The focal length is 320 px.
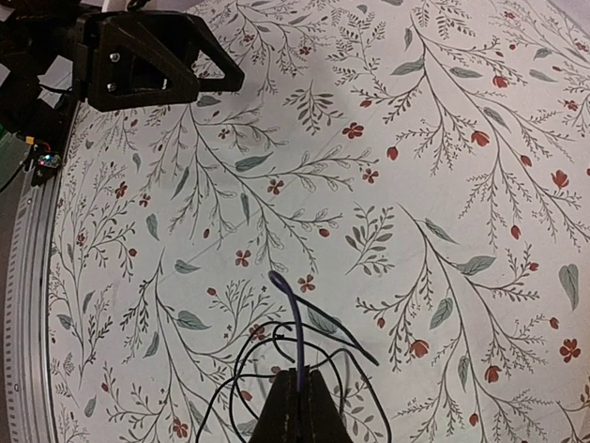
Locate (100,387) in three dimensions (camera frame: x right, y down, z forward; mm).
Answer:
(-181, 155, 234)

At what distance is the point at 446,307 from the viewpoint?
186 mm

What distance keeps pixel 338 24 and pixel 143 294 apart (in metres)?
0.346

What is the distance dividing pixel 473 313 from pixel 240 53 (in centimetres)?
35.6

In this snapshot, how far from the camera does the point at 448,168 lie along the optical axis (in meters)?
0.219

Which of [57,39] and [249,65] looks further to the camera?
[249,65]

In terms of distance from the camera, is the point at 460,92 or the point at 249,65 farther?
the point at 249,65

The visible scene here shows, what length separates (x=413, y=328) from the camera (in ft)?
0.616

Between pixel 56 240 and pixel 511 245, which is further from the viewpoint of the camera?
pixel 56 240

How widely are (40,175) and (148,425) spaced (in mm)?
397

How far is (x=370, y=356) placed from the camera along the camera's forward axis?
18.9 cm

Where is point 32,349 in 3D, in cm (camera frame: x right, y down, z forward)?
(-32.0, 15.7, 27.6)

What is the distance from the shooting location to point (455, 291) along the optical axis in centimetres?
18.7

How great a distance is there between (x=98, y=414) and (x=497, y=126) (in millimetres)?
437

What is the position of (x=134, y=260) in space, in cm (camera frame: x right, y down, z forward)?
(-15.0, 3.7, 27.3)

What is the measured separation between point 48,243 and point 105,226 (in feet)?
0.402

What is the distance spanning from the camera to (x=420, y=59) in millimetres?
265

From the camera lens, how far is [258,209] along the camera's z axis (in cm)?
25.3

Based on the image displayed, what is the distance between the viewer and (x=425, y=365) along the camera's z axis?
17.6cm

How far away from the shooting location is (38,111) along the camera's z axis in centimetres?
36.3

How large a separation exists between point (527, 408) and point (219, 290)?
237mm

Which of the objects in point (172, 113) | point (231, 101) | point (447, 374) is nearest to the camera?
point (447, 374)

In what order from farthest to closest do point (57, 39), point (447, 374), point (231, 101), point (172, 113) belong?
point (172, 113)
point (231, 101)
point (57, 39)
point (447, 374)
